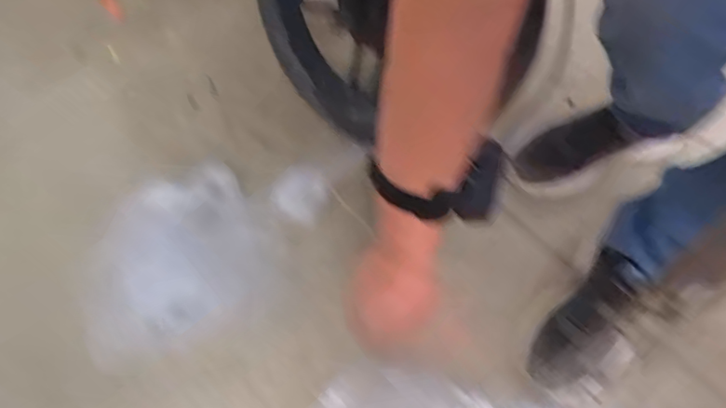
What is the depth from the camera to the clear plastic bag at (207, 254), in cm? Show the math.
Opposite edges: (88, 310), (324, 176)
True span parallel to the image plane ≈ 31.4 cm
Span in pixels = √((324 − 88)² + (310 − 176)²) = 271 px
Focal length ≈ 590 px
Distance from the camera = focal length × true span / span in pixels = 590 × 31.4 / 271 = 68.4 cm
